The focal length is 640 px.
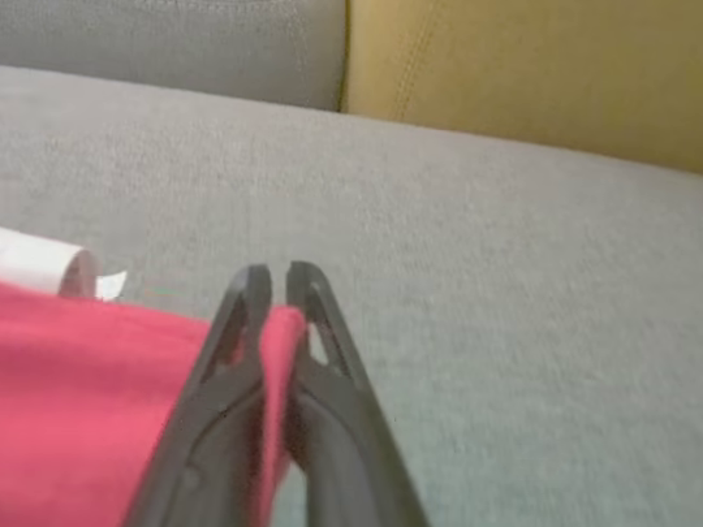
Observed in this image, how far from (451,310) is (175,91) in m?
0.17

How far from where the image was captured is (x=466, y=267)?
241mm

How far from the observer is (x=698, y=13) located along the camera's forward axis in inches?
13.74

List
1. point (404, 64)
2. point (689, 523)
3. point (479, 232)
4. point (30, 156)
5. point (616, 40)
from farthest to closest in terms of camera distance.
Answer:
point (404, 64)
point (616, 40)
point (479, 232)
point (30, 156)
point (689, 523)

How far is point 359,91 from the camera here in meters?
0.45

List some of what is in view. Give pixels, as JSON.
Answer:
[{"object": "white tag", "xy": [4, 253]}]

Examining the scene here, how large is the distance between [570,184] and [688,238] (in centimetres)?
5.3

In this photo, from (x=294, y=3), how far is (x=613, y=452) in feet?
1.14

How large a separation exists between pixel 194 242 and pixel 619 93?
288mm

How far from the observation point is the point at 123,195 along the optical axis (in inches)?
8.70

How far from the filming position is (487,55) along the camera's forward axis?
1.227ft

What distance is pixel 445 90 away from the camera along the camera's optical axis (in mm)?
396

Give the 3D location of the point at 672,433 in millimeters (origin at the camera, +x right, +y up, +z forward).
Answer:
(100, -53, 216)

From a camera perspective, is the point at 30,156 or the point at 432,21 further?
the point at 432,21

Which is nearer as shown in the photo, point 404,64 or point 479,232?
point 479,232

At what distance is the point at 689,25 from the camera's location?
35.4 centimetres

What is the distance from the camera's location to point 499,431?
19.8cm

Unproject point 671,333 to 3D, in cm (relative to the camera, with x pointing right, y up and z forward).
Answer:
(11.4, -2.5, 24.6)
